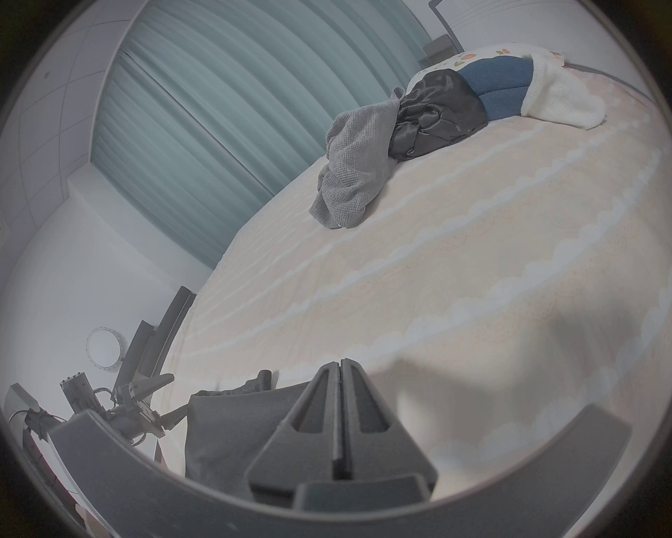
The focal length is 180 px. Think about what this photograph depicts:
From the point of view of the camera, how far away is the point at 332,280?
0.666 feet

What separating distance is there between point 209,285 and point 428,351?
0.992m

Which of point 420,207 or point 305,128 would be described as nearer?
point 420,207

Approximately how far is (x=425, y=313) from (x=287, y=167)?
5.100ft

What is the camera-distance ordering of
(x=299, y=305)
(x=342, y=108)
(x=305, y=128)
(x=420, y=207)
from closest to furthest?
(x=420, y=207) → (x=299, y=305) → (x=342, y=108) → (x=305, y=128)

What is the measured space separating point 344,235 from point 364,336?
0.147 metres

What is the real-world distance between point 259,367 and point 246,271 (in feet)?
1.109

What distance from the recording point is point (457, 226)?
0.445 ft

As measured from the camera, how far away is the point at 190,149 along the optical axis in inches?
45.19

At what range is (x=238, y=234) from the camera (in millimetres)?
1284

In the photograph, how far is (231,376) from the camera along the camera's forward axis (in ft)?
0.727

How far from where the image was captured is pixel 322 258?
243mm

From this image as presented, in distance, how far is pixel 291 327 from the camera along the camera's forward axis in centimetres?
20.1

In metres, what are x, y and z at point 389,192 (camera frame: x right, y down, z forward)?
(0.076, -0.108, 0.237)

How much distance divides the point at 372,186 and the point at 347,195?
0.137 feet

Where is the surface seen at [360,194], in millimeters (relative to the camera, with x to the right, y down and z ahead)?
(32, -96, 221)

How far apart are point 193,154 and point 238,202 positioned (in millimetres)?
624

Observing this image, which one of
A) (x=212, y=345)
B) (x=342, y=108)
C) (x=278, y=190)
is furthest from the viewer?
(x=278, y=190)

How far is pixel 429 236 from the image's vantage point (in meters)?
0.151

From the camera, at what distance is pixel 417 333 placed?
0.111 meters

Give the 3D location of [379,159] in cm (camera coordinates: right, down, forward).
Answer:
(6.7, -16.7, 24.7)

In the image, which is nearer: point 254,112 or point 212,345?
point 212,345

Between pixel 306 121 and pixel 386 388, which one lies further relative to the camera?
pixel 306 121
